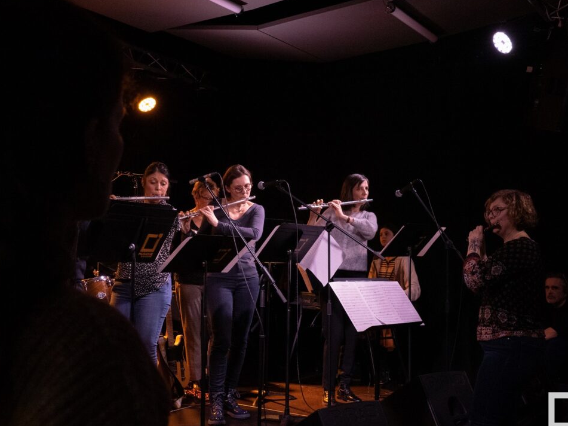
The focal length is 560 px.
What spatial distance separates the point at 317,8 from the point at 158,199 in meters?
2.60

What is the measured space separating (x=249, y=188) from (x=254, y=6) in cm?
201

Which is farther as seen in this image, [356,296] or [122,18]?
[122,18]

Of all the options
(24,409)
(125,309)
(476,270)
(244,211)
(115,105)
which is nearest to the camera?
(24,409)

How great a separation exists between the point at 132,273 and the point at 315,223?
2.28 m

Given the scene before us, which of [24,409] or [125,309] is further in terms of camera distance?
[125,309]

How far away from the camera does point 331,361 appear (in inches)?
156

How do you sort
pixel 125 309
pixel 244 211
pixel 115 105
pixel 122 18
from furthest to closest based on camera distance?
pixel 122 18 → pixel 244 211 → pixel 125 309 → pixel 115 105

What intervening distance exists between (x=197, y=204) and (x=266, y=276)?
134 cm

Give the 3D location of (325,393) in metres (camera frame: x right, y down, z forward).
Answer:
(0.34, 1.48, 4.57)

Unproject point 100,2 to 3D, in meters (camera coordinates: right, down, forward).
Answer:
(-1.68, -1.92, 5.09)

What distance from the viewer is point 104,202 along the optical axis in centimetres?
60

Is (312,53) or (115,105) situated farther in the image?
(312,53)

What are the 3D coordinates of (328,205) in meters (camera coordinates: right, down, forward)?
(0.39, -0.07, 4.81)

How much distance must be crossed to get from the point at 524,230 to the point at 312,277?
2.17 m

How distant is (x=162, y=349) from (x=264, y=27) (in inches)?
135

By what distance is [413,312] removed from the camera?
4034mm

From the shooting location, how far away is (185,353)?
5063 mm

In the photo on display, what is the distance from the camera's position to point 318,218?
16.6 ft

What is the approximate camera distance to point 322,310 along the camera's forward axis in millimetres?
4776

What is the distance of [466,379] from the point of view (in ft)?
11.7

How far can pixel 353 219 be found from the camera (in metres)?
4.79

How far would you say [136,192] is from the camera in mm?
5972
